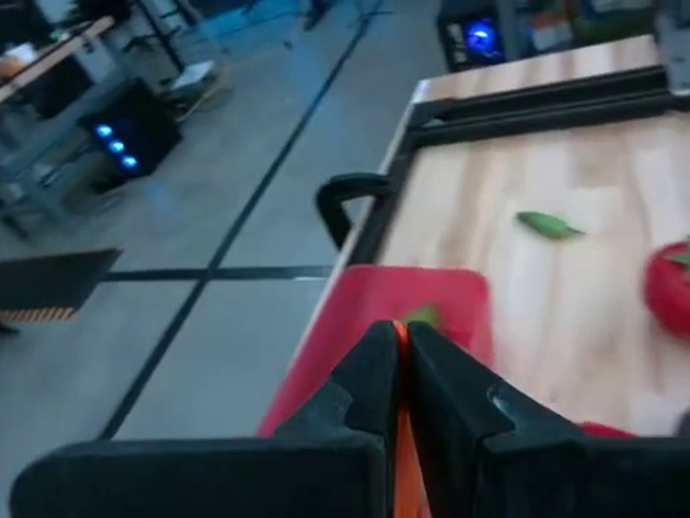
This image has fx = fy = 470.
> which is deeper the spot at (643,241) or the spot at (167,232)
Answer in a sentence.
The spot at (167,232) is farther.
> Say the depth of the spot at (246,104). Answer in a sentence.
The depth is 11.0 feet.
> How far apart are the spot at (38,85) and the spot at (643,241) in real space, point to point? Answer in a sentence.
The distance is about 11.3 feet.
> Quick one: how much further out is the spot at (499,41) than the spot at (291,353)? Answer in a sentence.
Depth difference is 0.9 feet.
> Give me the depth of the spot at (235,275). Tell me briefly.
Somewhere near 6.4 feet.
> depth from camera for the spot at (38,85)
Tell me briefly.
Approximately 9.5 feet.
